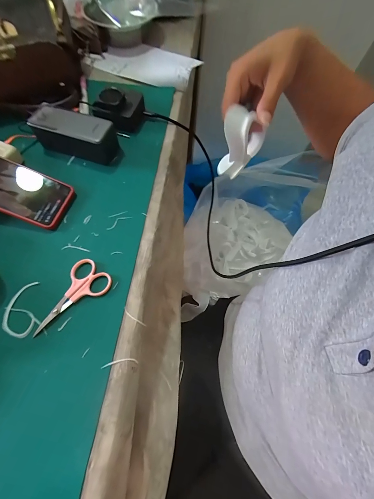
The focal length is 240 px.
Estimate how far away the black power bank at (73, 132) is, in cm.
39.4
